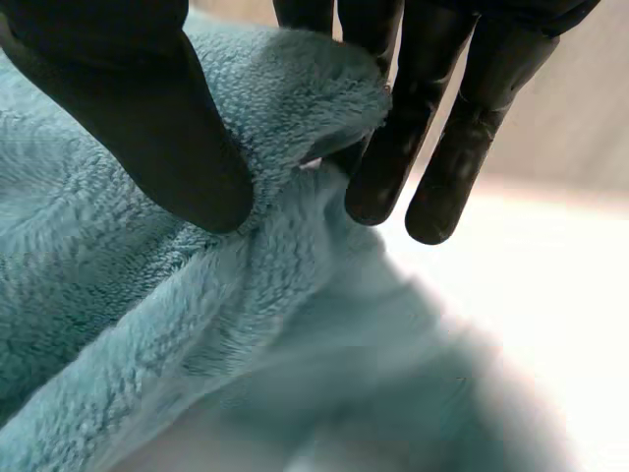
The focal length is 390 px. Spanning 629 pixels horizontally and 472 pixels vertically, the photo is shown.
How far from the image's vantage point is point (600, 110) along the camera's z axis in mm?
470

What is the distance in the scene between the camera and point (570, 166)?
1.667ft

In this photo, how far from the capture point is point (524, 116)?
0.523 metres

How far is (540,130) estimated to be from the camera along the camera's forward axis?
516 millimetres

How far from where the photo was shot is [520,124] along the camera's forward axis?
20.80 inches

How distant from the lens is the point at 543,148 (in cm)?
52.0

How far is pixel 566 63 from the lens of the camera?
47.5 cm

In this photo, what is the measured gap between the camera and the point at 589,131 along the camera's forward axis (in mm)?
483
